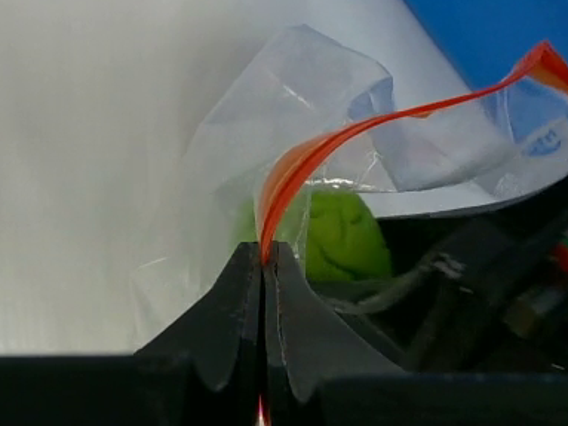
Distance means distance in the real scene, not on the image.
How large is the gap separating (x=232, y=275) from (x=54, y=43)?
196mm

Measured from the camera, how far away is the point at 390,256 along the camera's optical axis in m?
0.244

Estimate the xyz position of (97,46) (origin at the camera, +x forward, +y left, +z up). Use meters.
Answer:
(0.274, 0.091, 0.081)

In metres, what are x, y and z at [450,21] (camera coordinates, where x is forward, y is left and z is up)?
(0.369, -0.106, 0.123)

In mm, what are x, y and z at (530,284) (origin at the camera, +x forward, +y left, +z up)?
(139, -58, -17)

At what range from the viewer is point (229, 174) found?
1.015 feet

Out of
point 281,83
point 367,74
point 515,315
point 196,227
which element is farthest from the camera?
point 367,74

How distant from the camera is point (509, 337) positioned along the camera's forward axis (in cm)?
14.3

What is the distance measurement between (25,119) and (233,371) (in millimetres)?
224

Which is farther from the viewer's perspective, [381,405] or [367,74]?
[367,74]

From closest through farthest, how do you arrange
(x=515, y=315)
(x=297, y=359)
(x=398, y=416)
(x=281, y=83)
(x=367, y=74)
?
(x=398, y=416)
(x=297, y=359)
(x=515, y=315)
(x=281, y=83)
(x=367, y=74)

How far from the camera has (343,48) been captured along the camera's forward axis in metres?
0.352

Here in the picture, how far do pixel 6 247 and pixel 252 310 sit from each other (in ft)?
0.633

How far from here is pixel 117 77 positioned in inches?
11.00

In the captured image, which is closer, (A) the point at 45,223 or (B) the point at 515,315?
(B) the point at 515,315

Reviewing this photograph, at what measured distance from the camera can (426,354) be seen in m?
0.152

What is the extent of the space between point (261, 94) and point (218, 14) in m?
0.049

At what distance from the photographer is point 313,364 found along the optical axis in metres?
0.078

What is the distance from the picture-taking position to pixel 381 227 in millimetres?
246

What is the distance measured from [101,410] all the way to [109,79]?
0.876 ft

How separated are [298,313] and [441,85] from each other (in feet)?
1.110

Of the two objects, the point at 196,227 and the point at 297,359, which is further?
the point at 196,227

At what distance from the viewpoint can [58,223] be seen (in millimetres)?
265
